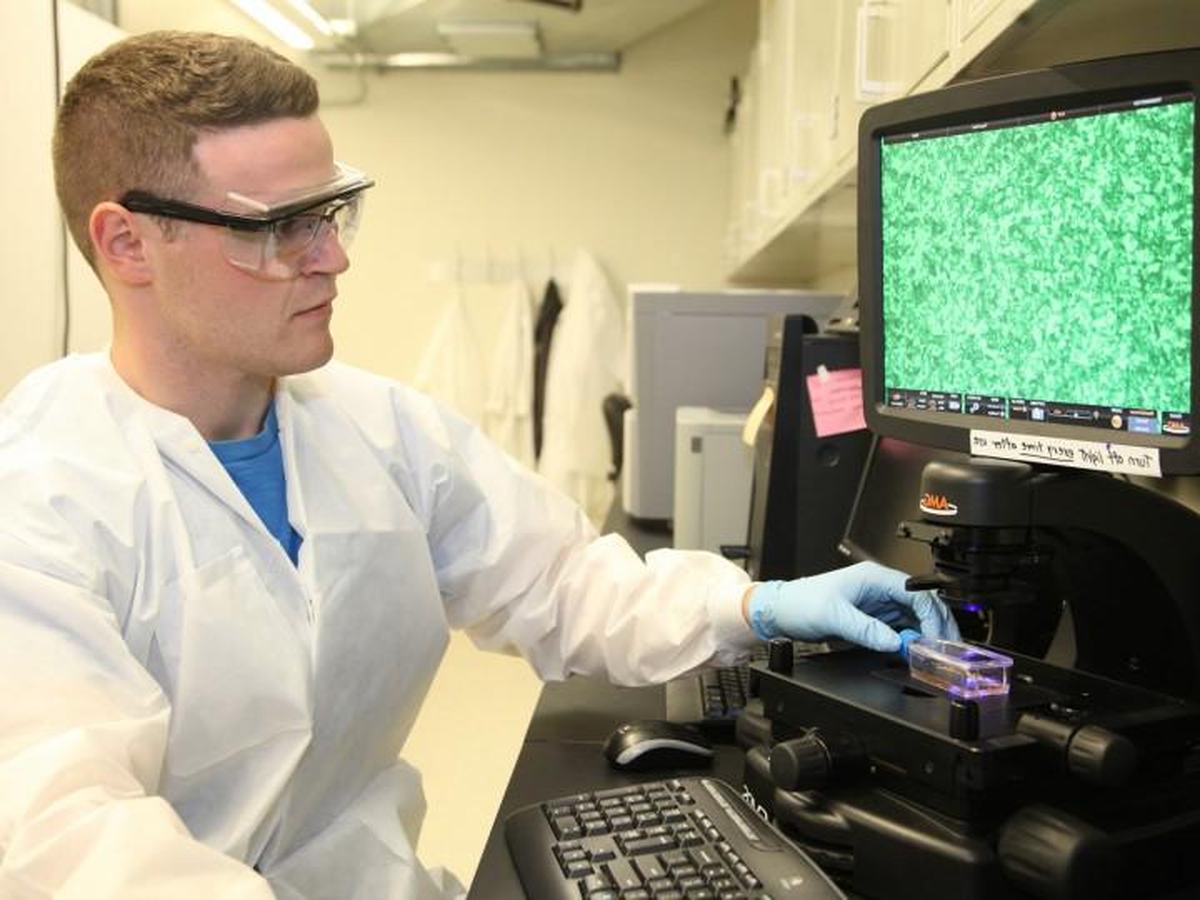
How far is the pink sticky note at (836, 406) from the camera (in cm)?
147.3
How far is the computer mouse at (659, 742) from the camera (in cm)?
104.8
